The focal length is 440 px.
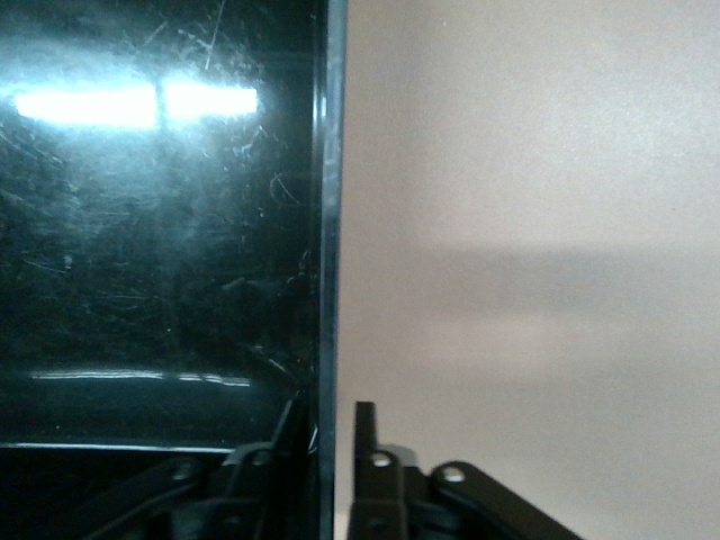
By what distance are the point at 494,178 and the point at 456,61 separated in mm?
50

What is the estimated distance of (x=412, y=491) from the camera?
4.39 inches

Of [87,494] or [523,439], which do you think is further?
[523,439]

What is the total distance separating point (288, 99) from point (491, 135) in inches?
3.33

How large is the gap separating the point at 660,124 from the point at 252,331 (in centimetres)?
19.3

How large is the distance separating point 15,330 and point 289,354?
11.5cm

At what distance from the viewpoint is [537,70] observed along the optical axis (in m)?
0.178

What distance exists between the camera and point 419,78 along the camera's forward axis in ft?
0.585

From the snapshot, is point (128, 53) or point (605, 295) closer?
point (128, 53)

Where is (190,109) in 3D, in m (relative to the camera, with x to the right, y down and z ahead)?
(-0.064, -0.061, 0.162)

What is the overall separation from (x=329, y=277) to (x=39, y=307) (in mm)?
120

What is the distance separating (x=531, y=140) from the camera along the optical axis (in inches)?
7.21

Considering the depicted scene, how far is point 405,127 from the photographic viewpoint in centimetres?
18.2

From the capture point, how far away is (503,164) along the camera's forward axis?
18.5 centimetres

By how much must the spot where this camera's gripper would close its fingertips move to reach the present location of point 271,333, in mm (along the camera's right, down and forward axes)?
(-27, -34, 16)

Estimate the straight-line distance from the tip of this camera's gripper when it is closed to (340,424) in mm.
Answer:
43

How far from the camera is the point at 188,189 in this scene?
0.549 feet

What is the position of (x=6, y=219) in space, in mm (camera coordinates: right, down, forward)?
(-140, -20, 170)

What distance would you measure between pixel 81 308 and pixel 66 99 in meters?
0.082

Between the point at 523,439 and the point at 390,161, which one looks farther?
the point at 523,439

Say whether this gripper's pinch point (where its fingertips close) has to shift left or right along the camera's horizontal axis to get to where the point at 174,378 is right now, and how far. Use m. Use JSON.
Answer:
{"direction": "left", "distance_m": 0.069}

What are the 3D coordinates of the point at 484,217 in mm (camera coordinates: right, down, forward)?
(53, -23, 189)

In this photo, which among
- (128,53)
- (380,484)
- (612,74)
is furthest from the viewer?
(612,74)

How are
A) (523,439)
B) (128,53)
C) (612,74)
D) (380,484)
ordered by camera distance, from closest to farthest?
(380,484) → (128,53) → (612,74) → (523,439)

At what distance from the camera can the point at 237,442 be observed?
0.612 ft

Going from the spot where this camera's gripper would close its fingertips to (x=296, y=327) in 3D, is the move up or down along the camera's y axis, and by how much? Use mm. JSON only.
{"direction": "up", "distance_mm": 37}

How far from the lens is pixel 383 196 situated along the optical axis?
18.6 centimetres
